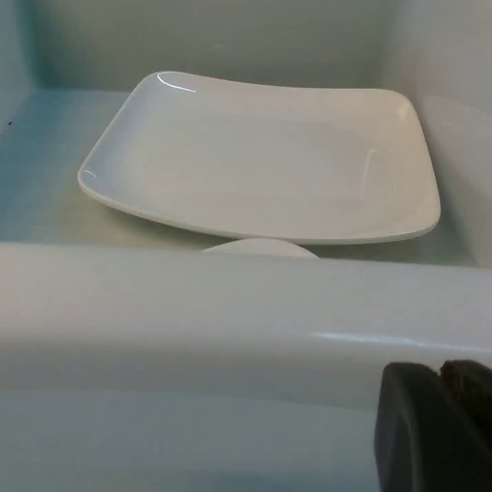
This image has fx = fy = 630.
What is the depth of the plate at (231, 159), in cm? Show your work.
True size ≈ 23.1 cm
Opposite edges: (94, 146), (433, 174)
Size in the image = √((433 − 94)² + (174 − 146)²) = 340 px
Depth = focal length × true size / size in the image = 630 × 23.1 / 340 = 42.8 cm
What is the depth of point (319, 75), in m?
0.59
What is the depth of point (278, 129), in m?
0.49
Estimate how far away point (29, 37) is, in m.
0.58
